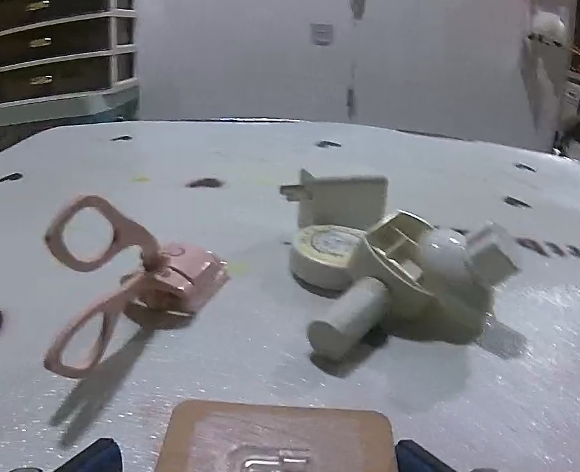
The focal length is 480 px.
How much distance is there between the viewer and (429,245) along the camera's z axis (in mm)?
232

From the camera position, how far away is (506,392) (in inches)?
7.58

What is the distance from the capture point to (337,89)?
3.947 ft

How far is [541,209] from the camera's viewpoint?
42.7 cm

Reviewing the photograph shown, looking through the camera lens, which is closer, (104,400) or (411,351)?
(104,400)

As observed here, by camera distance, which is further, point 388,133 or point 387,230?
point 388,133

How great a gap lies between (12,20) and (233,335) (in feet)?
3.564

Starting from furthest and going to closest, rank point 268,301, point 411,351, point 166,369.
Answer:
point 268,301
point 411,351
point 166,369

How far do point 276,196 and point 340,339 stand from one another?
209 mm

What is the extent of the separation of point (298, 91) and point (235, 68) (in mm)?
169

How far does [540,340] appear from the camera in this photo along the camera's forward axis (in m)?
0.230

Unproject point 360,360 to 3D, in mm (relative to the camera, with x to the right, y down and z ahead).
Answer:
(32, 54, 208)

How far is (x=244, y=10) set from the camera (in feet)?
3.714

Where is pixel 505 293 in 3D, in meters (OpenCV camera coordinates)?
(0.132, 0.030, 0.274)

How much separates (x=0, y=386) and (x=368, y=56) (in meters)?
1.164

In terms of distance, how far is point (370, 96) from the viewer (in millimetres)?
1204

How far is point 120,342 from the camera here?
21.1 cm

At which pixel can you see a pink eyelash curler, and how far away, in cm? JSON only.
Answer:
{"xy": [180, 279], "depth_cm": 23.0}
